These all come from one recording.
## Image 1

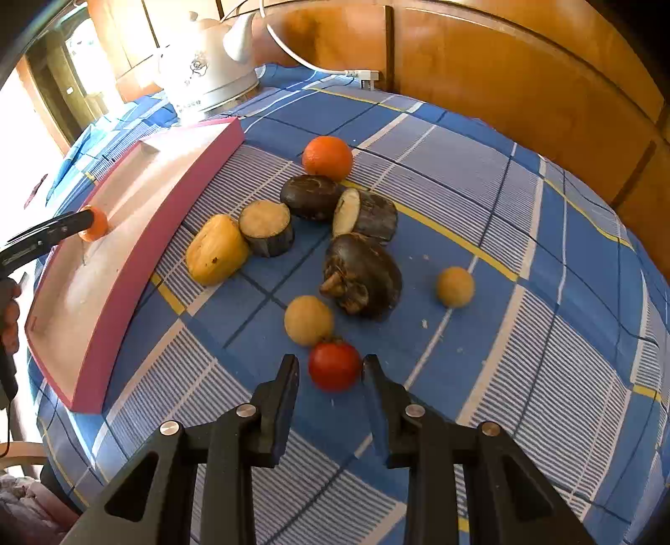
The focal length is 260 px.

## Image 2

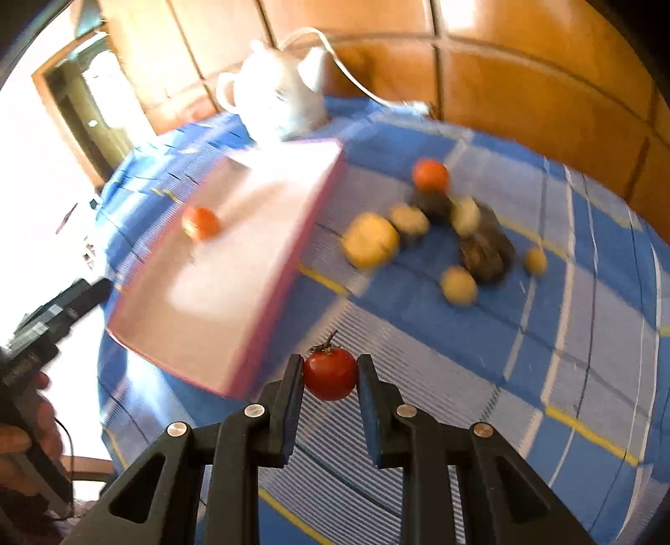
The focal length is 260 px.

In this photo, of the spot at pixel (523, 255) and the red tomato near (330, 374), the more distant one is the spot at pixel (523, 255).
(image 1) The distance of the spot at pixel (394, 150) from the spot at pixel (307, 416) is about 23.1cm.
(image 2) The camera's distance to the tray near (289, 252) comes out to 19.9cm.
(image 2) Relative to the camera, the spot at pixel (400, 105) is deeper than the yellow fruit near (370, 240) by 16.1cm.
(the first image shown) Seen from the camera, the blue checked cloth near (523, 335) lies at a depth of 13.2cm.
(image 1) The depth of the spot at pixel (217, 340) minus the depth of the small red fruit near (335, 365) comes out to 2.8cm.
